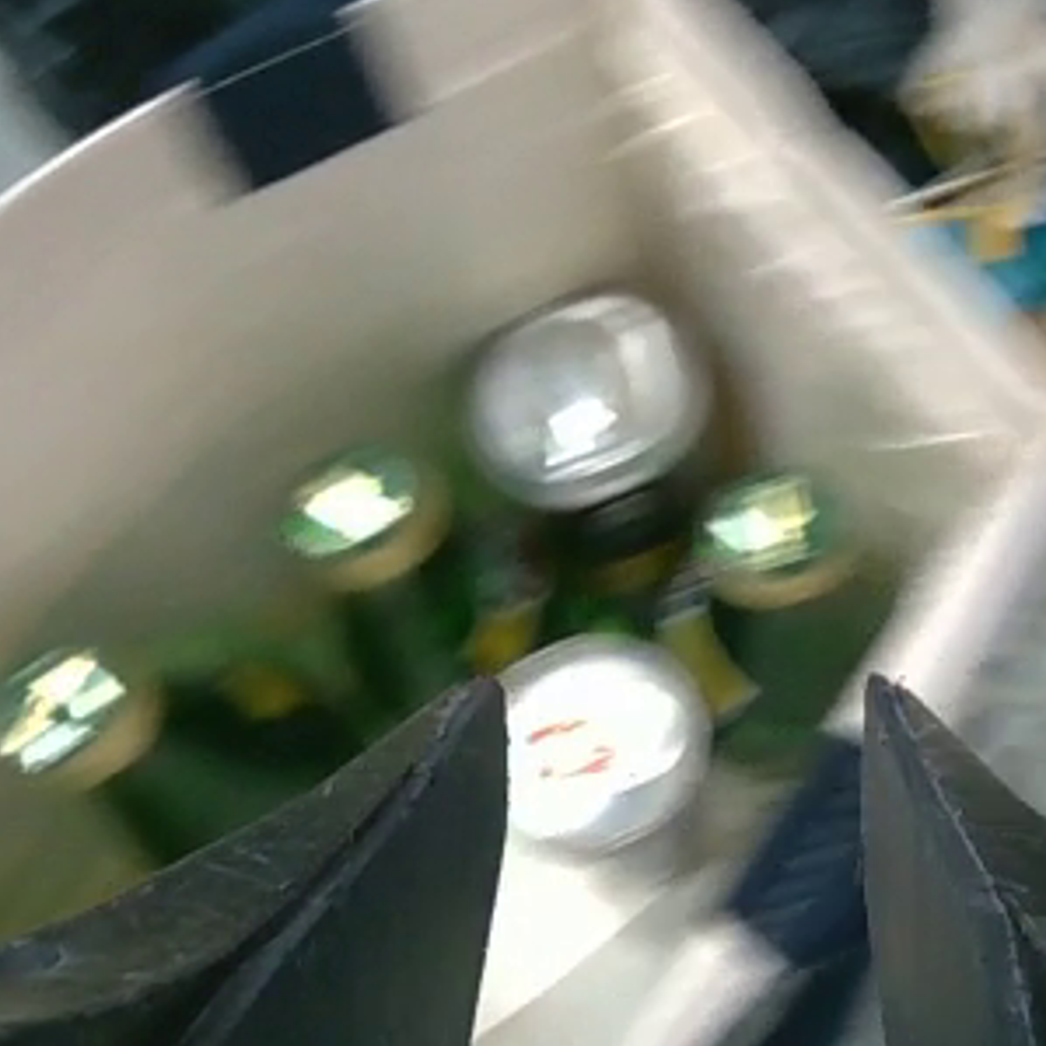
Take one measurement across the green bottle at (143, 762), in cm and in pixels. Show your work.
Actual span: about 3.0 cm
Endpoints: (115, 813), (183, 694)
Apparent span = sqrt((183 - 115)^2 + (813 - 694)^2) = 137 px
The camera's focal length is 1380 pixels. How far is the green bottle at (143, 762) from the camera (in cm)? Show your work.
Depth = focal length * actual span / apparent span = 1380 * 3.0 / 137 = 30.2 cm
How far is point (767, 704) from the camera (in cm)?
35.2
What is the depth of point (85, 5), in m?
0.379
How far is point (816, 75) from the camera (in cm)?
38.1
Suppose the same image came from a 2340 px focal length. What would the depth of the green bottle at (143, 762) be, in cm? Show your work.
Depth = focal length * actual span / apparent span = 2340 * 3.0 / 137 = 51.2 cm
